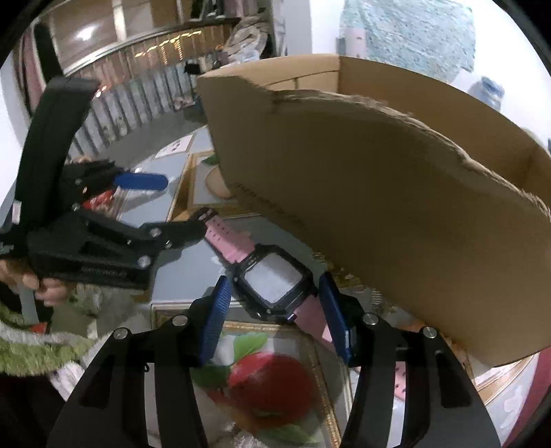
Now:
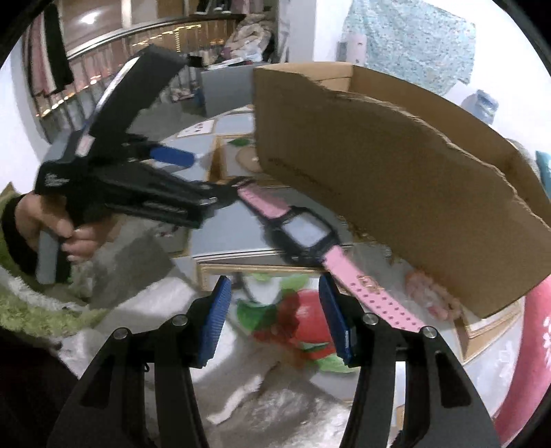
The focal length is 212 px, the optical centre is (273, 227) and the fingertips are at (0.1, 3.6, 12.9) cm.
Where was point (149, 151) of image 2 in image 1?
[113, 180]
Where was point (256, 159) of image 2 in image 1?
[223, 183]
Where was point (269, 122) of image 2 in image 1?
[225, 140]
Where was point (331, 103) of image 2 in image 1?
[279, 107]
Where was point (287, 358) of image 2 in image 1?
[242, 424]
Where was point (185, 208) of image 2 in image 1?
[125, 270]
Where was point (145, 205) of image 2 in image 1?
[83, 271]
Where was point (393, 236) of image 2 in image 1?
[382, 277]
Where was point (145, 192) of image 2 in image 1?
[75, 261]
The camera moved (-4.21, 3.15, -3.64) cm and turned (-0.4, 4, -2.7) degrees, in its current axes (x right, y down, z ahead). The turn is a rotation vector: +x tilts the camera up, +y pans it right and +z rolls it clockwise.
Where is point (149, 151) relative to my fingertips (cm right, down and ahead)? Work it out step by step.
Match in image 1: (113, 180)
Lens distortion: too large to triangulate
Estimated depth: about 20.0 cm
Right of the camera: about -14.0 cm
Down from the camera: about -8.7 cm
From the fingertips = (right, down, depth) - fingertips = (-14.0, -8.7, 20.0) - (0.1, 3.6, 12.9) = (-14.1, -12.3, 7.1) cm
Between the fingers? no
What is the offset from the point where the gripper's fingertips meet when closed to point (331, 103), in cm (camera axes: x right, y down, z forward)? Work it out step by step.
Match in image 1: (279, 107)
Lens distortion: too large to triangulate
Estimated depth: about 12.3 cm
Right of the camera: about 4.0 cm
Down from the camera: about -8.5 cm
From the fingertips = (right, down, depth) - fingertips = (4.0, -8.5, 12.3) - (0.1, 3.6, 12.9) = (3.9, -12.1, -0.6) cm
Between the fingers? no
